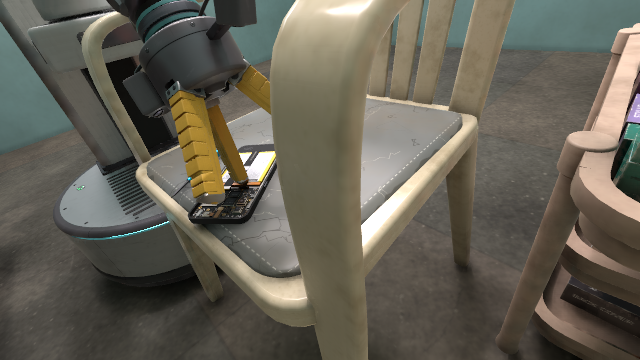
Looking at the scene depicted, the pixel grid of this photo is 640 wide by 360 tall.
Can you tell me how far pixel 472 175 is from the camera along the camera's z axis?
0.520 meters

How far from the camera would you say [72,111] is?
783 mm

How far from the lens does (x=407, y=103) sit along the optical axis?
524mm

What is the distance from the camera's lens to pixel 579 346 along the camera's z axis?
459mm

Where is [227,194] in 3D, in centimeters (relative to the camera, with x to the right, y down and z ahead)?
(-11.4, 1.8, 36.0)

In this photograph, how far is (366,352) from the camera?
0.227 m

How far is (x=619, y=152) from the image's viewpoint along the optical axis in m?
0.317

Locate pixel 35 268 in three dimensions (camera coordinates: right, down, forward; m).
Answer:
(-0.935, 0.291, 0.959)

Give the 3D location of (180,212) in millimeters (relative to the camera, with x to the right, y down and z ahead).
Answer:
(-175, 41, 367)

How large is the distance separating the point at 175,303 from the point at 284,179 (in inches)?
29.95

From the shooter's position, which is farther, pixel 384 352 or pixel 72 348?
pixel 72 348

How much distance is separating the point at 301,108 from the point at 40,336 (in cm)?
102.6

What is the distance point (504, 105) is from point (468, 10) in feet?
3.730

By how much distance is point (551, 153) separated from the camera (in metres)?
1.008

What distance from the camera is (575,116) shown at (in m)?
1.175

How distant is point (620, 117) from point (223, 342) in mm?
779

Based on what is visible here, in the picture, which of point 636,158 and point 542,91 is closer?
point 636,158

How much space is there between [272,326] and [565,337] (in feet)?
1.789

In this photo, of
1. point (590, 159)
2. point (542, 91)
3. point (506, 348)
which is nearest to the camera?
point (590, 159)

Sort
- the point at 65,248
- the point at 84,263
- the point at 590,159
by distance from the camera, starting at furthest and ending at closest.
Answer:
the point at 65,248, the point at 84,263, the point at 590,159

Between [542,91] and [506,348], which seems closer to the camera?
[506,348]

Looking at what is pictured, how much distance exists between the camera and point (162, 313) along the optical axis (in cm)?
74.0

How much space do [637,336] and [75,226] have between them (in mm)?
1135
